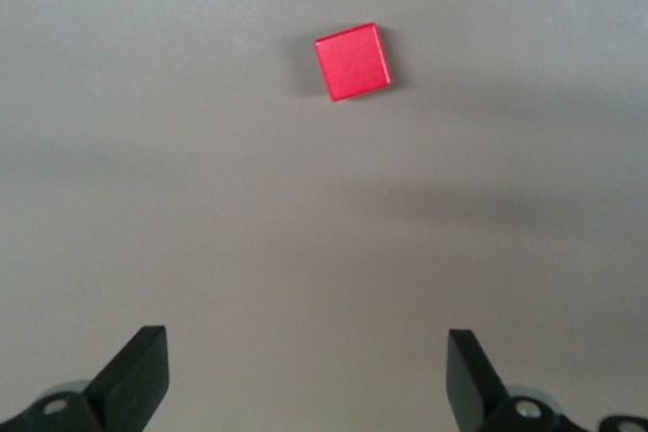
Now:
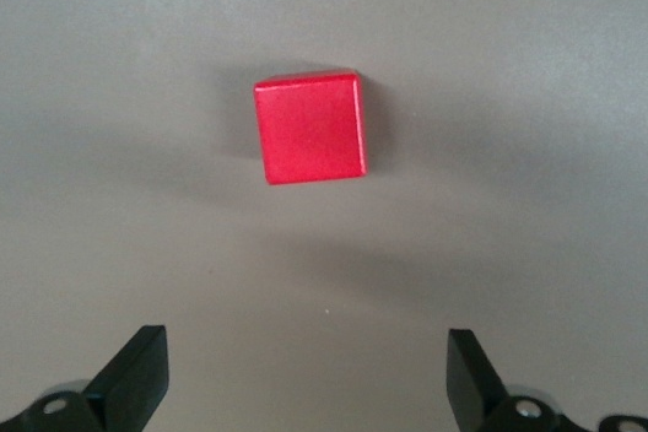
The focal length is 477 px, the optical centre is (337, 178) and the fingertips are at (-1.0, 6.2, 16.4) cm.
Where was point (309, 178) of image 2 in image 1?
[356, 92]
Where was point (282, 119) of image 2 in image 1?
[334, 59]
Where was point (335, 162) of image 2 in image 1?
[370, 79]
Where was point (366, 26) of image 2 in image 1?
out of view
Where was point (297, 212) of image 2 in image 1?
[351, 124]
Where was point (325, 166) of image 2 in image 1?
[365, 82]
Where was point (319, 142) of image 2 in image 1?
[358, 69]
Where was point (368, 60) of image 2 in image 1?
[380, 15]
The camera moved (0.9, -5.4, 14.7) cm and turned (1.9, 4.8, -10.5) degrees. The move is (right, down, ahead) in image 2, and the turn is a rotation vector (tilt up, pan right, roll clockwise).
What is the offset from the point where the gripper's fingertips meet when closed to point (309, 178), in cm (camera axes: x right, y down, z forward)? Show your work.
In image 1: (356, 92)
Lens distortion: small
Without the rotation = (356, 92) rotated by (-1.9, -4.8, 10.5) degrees = (330, 109)
Disparity in y = 109 − 178 = -69 px
Pixels from centre = 109 − 178 = -69 px
Depth = (focal length × move down − pixels from centre × move ahead) ÷ disparity = (477 × (-5.4) − (-69) × 14.7) ÷ (-69) = (-2575.8 − (-1014.3)) ÷ (-69) = -1561.5 ÷ (-69) = 22.6 cm
Right of the camera = (x − centre x) × depth ÷ focal length = (309 − 337) × 22.6 ÷ 477 = -1.3 cm
Down from the camera = (y − centre y) × depth ÷ focal length = (178 − 178) × 22.6 ÷ 477 = 0.0 cm
Offset = (right, down, depth) − fingertips = (-1.3, 0.0, 22.6) − (-1.0, 6.2, 16.4) = (-0.3, -6.2, 6.2) cm
Would the fingertips close on that exact spot? no
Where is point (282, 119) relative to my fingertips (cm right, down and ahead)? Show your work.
In image 1: (334, 59)
Lens distortion: small
Without the rotation = (334, 59) rotated by (-1.9, -4.8, 10.5) degrees = (315, 73)
Disparity in y = 73 − 119 = -46 px
Pixels from centre = 73 − 178 = -105 px
Depth = (focal length × move down − pixels from centre × move ahead) ÷ disparity = (477 × (-5.4) − (-105) × 14.7) ÷ (-46) = (-2575.8 − (-1543.5)) ÷ (-46) = -1032.3 ÷ (-46) = 22.4 cm
Right of the camera = (x − centre x) × depth ÷ focal length = (282 − 337) × 22.4 ÷ 477 = -2.6 cm
Down from the camera = (y − centre y) × depth ÷ focal length = (119 − 178) × 22.4 ÷ 477 = -2.8 cm
Offset = (right, down, depth) − fingertips = (-2.6, -2.8, 22.4) − (-1.0, 6.2, 16.4) = (-1.6, -9.0, 6.0) cm
Would the fingertips close on that exact spot? no
